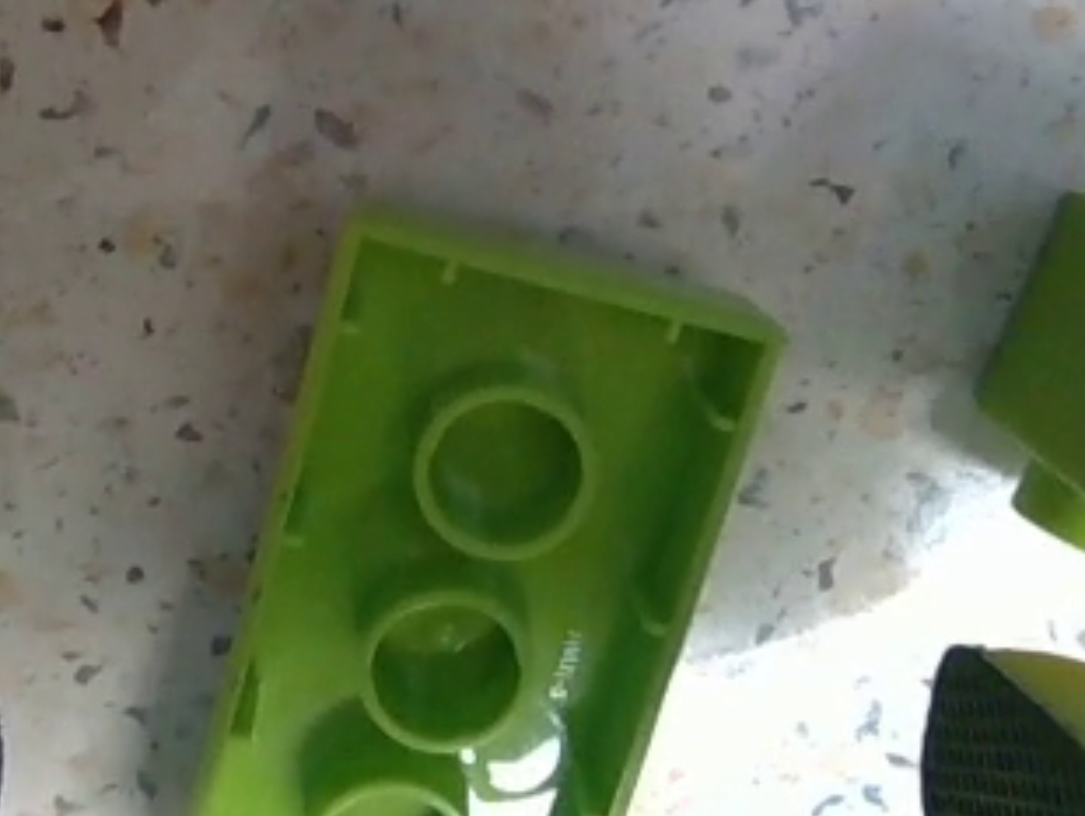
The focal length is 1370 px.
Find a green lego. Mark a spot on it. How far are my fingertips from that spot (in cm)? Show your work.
Where the fingertips would meet: pixel (459, 716), depth ~ 9.3 cm
Green lego: pixel (523, 429), depth ~ 10.1 cm
Ahead = object depth - fingertip depth = 10.1 - 9.3 = 0.8 cm
Right of the fingertips ~ 0.5 cm
Down from the fingertips ~ -1.8 cm
Distance = sqrt(ahead**2 + right**2 + down**2) = sqrt(0.8**2 + 0.5**2 + (-1.8)**2) = 2.0 cm
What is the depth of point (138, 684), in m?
0.113
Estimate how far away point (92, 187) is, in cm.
10.5
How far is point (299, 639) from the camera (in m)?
0.106
